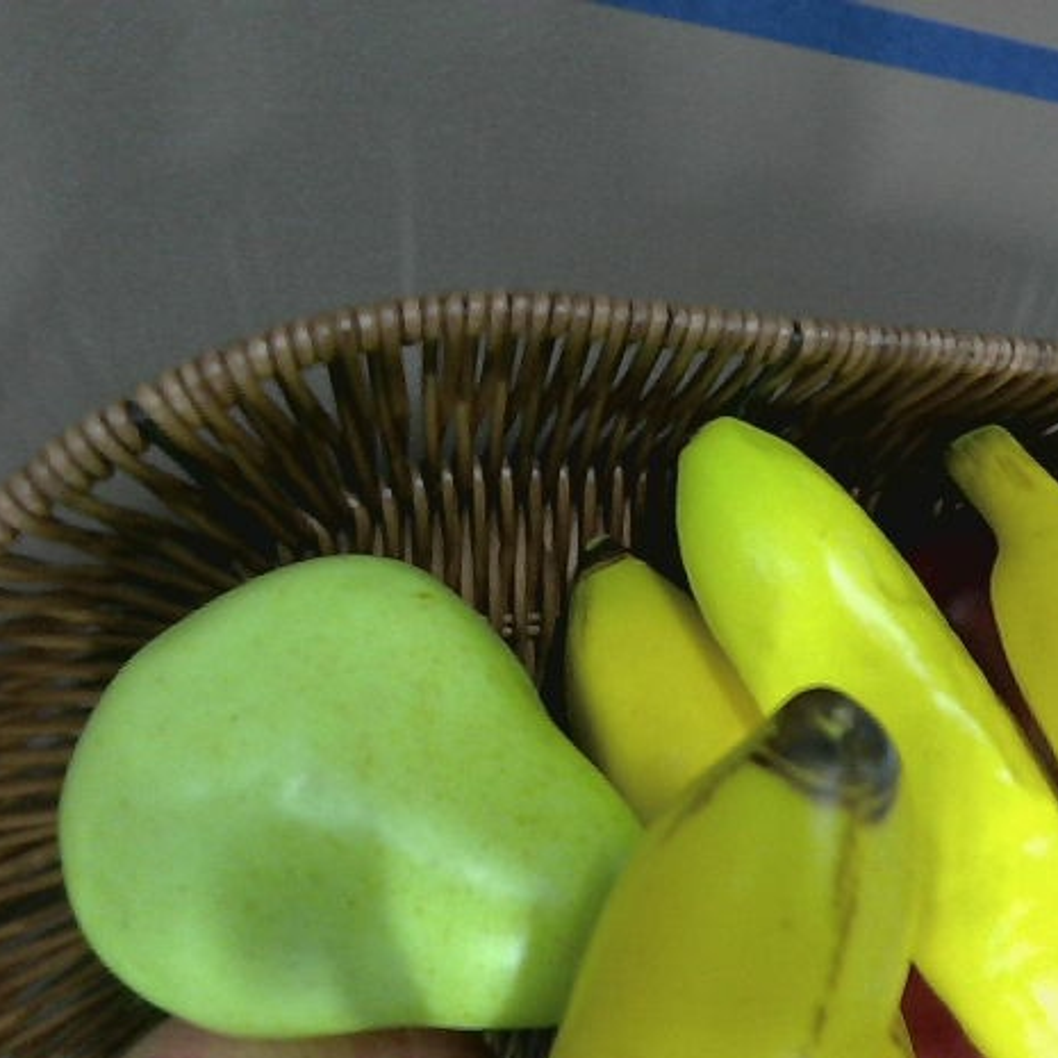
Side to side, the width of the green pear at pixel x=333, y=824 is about 0.08 m.
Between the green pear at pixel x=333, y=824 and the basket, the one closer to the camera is the green pear.
